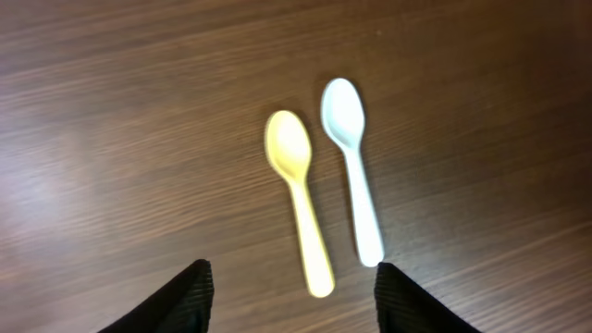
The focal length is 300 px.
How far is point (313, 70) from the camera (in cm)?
23.8
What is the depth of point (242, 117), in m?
0.236
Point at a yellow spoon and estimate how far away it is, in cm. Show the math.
Pixel: (289, 149)
Edges: (277, 111), (329, 292)
Size in pixels = √((329 − 277)² + (292 − 111)²) = 188 px
True size ≈ 15.7 cm
Depth = focal length × true size / size in pixels = 300 × 15.7 / 188 = 25.1 cm
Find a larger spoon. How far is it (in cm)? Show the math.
Pixel: (342, 111)
Edges: (337, 78), (364, 264)
Size in pixels = √((364 − 337)² + (264 − 78)²) = 188 px
True size ≈ 15.6 cm
Depth = focal length × true size / size in pixels = 300 × 15.6 / 188 = 24.9 cm
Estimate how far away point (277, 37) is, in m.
0.232
